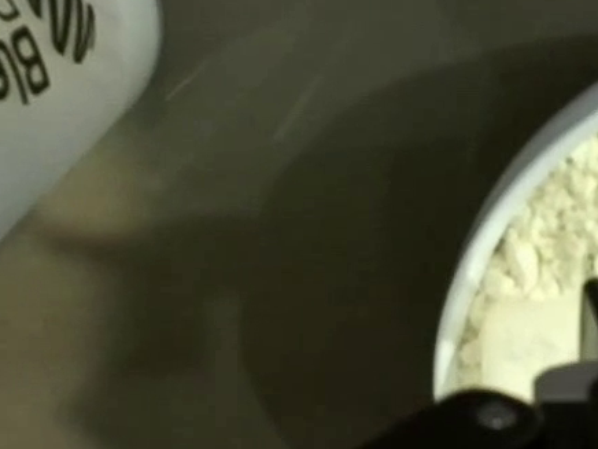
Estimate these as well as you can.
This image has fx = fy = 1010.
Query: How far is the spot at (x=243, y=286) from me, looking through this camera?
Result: 304 mm from the camera.
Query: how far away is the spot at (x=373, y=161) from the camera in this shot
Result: About 280 mm from the camera.
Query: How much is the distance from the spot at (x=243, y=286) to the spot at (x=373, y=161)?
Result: roughly 57 mm
